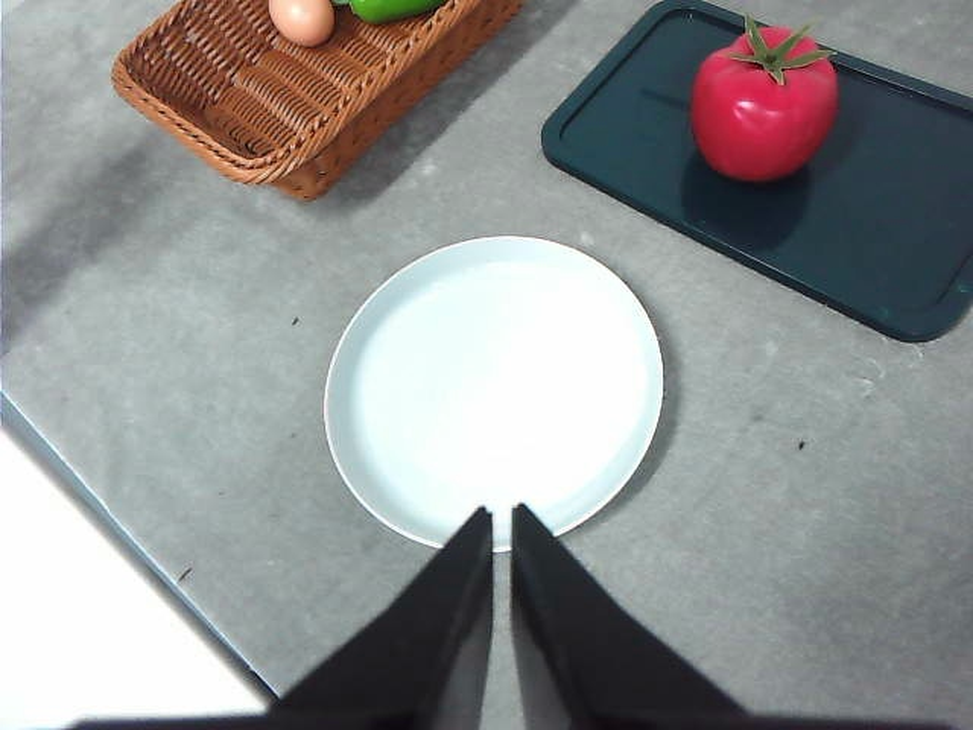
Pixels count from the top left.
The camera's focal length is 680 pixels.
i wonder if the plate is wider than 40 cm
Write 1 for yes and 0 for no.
0
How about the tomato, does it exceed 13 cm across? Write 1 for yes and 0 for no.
0
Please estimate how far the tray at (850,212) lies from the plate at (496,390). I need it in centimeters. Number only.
22.6
